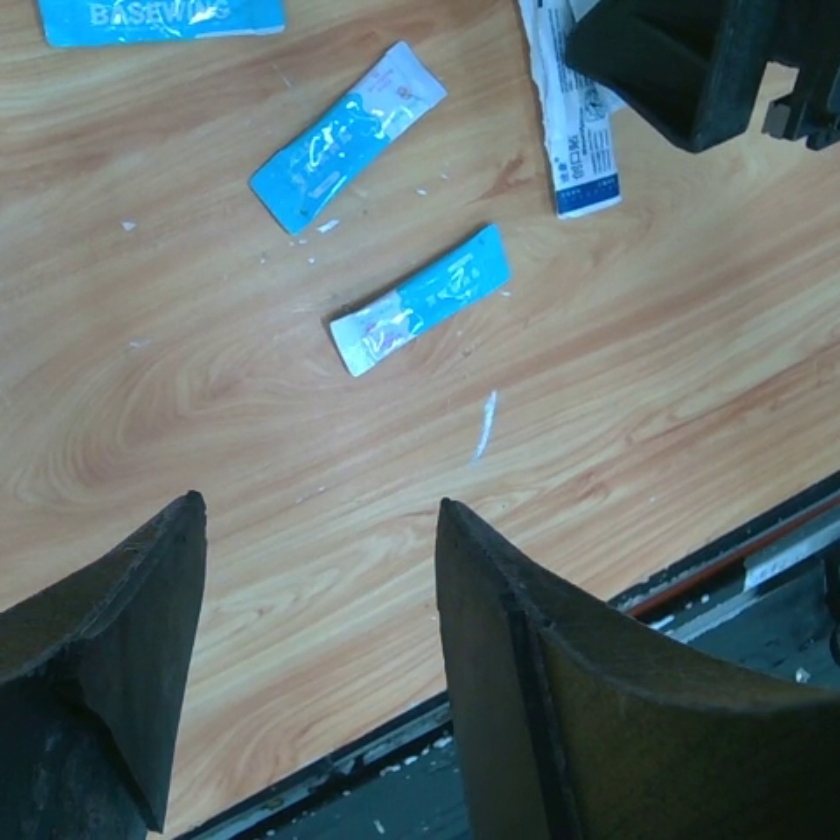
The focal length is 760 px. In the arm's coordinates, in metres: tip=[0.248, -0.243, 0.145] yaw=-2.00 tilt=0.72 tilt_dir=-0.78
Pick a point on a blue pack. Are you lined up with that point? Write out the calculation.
Blue pack: pixel (314, 167)
Where the gripper would land, going straight down: (209, 395)
Offset right in the picture ≈ 0.036 m
Offset up in the picture ≈ 0.080 m
Picture right, in the arm's axes = (cos(yaw), sin(yaw)) = (cos(-2.00), sin(-2.00)) = (-0.416, -0.909)
Picture up, in the arm's axes = (-sin(yaw), cos(yaw)) = (0.909, -0.416)
Move = offset right · picture right + offset up · picture up = 0.036 · (-0.416, -0.909) + 0.080 · (0.909, -0.416) = (0.058, -0.066) m
Target = tip + move = (0.248, -0.243) + (0.058, -0.066) = (0.306, -0.309) m
Distance to move = √(0.058² + (-0.066)²) = 0.088 m
Lined up (within 0.02 m)? 0.088 ≥ 0.02, so no
